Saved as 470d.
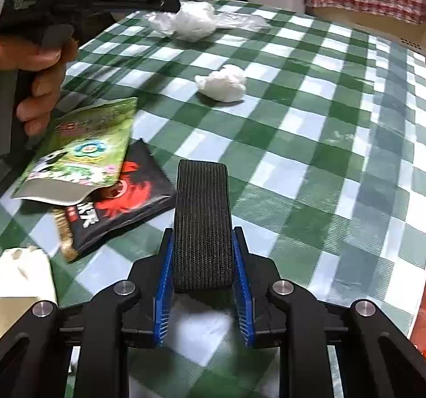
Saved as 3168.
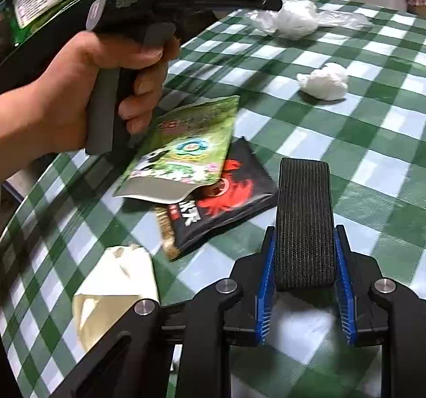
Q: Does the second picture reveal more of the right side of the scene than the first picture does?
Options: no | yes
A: no
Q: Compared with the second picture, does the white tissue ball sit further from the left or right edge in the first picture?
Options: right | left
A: right
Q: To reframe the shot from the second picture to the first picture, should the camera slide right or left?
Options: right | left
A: right
